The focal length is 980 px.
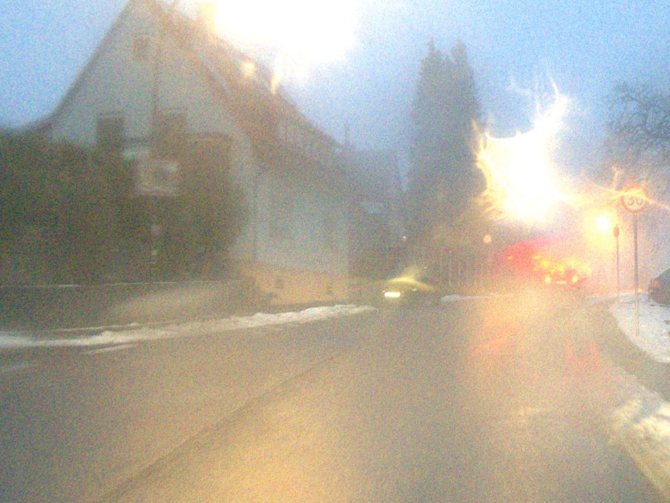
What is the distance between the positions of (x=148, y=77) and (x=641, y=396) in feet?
86.7

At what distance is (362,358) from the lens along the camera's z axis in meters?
15.3

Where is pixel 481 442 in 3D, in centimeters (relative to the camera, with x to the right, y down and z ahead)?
(125, 155, 826)

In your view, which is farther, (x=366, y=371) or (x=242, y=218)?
(x=242, y=218)

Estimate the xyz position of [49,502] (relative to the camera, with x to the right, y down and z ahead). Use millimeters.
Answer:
(-1839, 1550, 6496)

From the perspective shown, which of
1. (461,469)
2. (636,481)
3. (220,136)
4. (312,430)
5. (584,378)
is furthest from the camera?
(220,136)

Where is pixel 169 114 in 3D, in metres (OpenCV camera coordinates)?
(-5.48, -4.34, 33.13)

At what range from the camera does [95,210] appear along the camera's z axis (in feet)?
67.5

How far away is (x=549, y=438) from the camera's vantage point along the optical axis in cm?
853

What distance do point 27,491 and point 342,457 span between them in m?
2.36

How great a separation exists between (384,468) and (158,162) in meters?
14.9

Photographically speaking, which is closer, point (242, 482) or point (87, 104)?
point (242, 482)

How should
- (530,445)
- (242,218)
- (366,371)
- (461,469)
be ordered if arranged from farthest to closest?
(242,218) → (366,371) → (530,445) → (461,469)

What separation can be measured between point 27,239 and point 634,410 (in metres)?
14.2

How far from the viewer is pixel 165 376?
1305cm

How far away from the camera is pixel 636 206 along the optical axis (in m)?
19.0

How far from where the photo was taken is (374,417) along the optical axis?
9.69 metres

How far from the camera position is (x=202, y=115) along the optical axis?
32731 mm

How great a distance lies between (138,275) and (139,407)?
46.5 feet

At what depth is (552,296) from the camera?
46140 mm

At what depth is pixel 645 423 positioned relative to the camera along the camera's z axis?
8.47m

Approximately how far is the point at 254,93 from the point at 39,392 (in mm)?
23572
